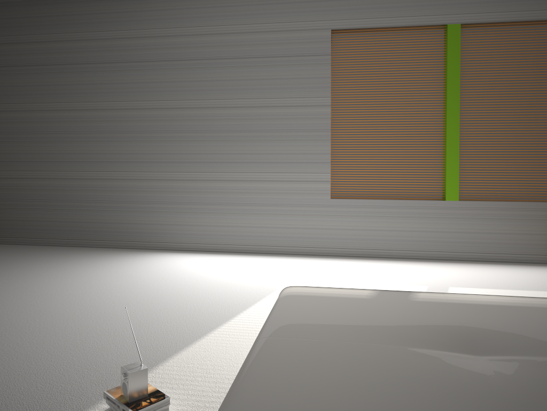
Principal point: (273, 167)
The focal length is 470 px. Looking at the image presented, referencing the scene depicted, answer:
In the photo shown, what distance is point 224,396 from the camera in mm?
2313

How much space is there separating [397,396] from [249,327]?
204 cm

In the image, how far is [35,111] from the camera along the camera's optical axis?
6.05m

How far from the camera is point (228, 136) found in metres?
5.62

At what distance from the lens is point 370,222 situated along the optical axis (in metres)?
5.37

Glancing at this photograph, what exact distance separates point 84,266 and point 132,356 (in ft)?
8.12

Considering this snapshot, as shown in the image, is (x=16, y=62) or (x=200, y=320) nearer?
(x=200, y=320)

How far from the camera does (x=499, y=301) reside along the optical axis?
2.15 metres

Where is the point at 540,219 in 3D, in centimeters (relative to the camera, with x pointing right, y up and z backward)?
(287, -56, -507)

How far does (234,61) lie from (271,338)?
4.32m

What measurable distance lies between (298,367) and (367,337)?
353mm

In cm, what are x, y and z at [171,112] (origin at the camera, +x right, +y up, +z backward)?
(-124, 67, -574)

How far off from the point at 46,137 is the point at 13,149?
0.50 m

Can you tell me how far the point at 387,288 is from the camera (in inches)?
164

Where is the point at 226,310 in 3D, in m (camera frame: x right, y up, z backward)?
(-0.36, -1.08, -3.59)

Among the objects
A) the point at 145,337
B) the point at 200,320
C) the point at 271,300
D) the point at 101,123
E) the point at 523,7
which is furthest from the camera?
the point at 101,123

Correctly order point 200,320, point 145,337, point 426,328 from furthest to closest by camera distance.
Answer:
1. point 200,320
2. point 145,337
3. point 426,328

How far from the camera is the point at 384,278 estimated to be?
14.8 ft

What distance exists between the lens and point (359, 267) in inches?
194

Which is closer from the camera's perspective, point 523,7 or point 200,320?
point 200,320

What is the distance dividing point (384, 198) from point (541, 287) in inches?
70.6

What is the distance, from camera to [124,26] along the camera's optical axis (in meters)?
5.81
